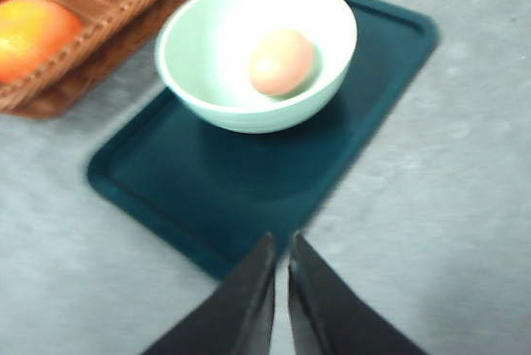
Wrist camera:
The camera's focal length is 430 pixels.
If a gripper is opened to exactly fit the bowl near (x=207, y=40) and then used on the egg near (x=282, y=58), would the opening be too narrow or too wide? too wide
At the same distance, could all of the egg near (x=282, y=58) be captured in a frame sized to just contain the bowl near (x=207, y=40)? yes
